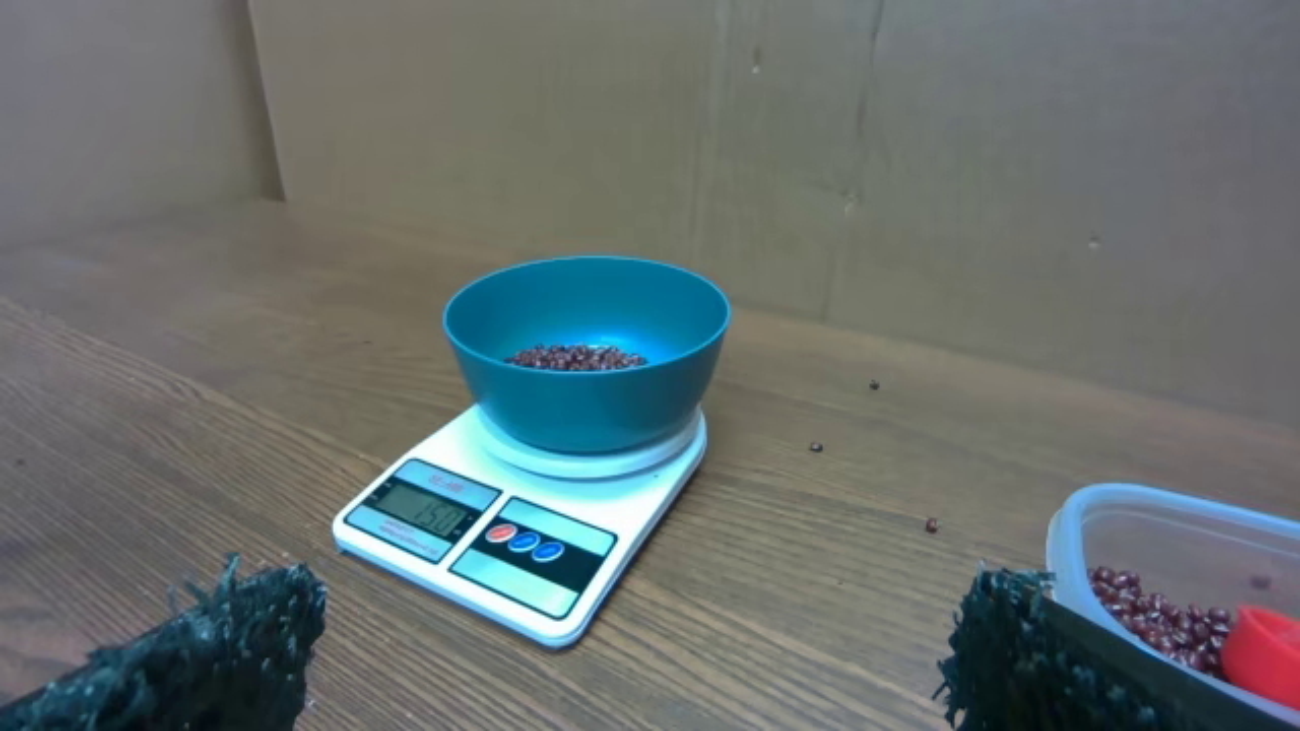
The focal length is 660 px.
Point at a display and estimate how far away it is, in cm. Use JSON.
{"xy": [409, 504], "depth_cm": 36.3}
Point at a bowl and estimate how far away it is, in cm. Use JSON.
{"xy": [638, 305], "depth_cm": 46.7}
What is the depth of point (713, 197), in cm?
65.1
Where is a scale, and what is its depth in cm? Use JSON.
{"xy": [512, 524], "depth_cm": 34.7}
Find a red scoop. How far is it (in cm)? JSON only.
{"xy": [1262, 646], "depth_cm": 25.7}
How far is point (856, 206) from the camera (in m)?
0.589
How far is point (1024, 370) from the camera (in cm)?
56.1
